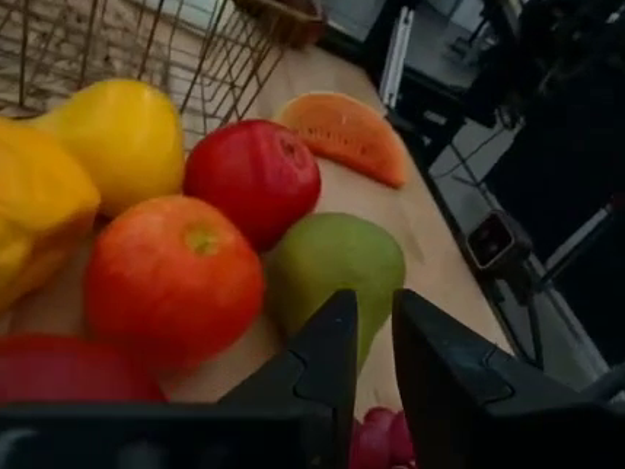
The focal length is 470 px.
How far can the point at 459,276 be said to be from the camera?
418mm

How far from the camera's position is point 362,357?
241 mm

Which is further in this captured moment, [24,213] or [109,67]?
[109,67]

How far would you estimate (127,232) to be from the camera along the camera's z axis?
18.9 centimetres

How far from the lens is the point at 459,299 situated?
0.389 meters

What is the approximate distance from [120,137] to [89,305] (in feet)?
0.273

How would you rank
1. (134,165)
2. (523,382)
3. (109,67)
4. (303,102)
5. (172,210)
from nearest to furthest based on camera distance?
(523,382) → (172,210) → (134,165) → (109,67) → (303,102)

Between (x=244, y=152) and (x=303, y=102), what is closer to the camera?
(x=244, y=152)

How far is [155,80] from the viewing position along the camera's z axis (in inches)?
15.12

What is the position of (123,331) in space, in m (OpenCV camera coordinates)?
(-0.075, 0.038, 0.190)

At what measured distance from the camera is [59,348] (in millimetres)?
152

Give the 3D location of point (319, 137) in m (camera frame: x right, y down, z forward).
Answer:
(0.007, -0.091, 0.445)

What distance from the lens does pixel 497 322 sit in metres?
0.395

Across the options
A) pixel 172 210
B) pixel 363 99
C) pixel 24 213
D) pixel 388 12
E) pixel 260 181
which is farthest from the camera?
pixel 388 12

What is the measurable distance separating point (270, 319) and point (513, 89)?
733 millimetres

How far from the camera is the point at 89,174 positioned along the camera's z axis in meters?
0.226

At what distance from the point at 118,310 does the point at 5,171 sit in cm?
6.7

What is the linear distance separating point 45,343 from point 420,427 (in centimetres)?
12.4

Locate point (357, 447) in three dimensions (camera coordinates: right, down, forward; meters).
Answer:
(0.021, 0.096, 0.212)

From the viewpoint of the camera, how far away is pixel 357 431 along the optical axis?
217 mm

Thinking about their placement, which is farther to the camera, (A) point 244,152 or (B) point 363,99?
(B) point 363,99

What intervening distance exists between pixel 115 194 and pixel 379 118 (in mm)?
305

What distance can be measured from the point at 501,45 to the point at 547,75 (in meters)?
0.096
